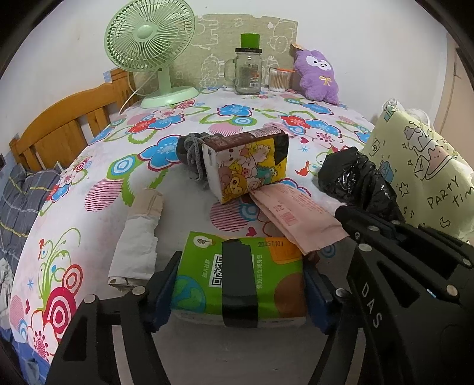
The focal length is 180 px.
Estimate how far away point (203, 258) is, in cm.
9.9
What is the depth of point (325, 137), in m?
0.263
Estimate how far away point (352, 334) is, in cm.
4.2
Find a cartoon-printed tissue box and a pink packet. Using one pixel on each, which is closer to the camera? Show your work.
Cartoon-printed tissue box: at (242, 162), depth ≈ 14.4 cm
Pink packet: at (307, 225), depth ≈ 11.0 cm
Comparison: 11.0 < 14.4
Closer: pink packet
